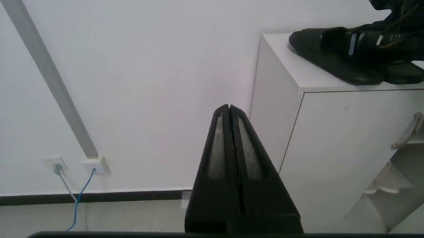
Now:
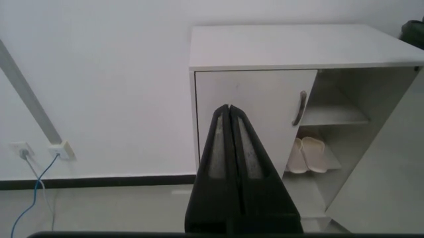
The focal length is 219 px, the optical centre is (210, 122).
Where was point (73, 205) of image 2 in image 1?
[107, 221]
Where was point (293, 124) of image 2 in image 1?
[394, 147]
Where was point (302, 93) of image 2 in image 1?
[418, 115]
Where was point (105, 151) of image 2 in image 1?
[143, 165]
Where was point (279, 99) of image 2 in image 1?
[387, 121]
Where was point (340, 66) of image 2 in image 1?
out of view
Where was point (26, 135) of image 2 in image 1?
[61, 149]
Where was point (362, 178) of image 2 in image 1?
out of view
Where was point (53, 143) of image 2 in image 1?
[89, 157]
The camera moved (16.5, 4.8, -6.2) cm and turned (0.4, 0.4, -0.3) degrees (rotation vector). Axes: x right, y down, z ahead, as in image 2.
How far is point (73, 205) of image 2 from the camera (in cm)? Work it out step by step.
Match in image 1: (107, 221)
Lens distortion: small
With the camera's turn undone = (107, 221) rotated by (-0.4, -0.4, 0.3) degrees = (104, 223)
Shift in x = 104 − 73 = 31 px
Pixels from centre = 104 − 210 = -106 px
Depth = (focal length × move right − pixels from centre × move ahead) ÷ shift = (219 × 16.5 − (-106) × (-6.2)) ÷ 31 = (3613.5 − 657.2) ÷ 31 = 2956.3 ÷ 31 = 95.4 cm
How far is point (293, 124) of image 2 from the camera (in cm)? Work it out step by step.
Match in image 1: (394, 147)
Lens distortion: small
With the camera's turn undone = (394, 147) rotated by (-0.4, -0.4, 0.3) degrees = (391, 149)
Shift in x = 391 − 293 = 98 px
Pixels from centre = 391 − 210 = 181 px
Depth = (focal length × move right − pixels from centre × move ahead) ÷ shift = (219 × 16.5 − 181 × (-6.2)) ÷ 98 = (3613.5 − (-1122.2)) ÷ 98 = 4735.7 ÷ 98 = 48.3 cm
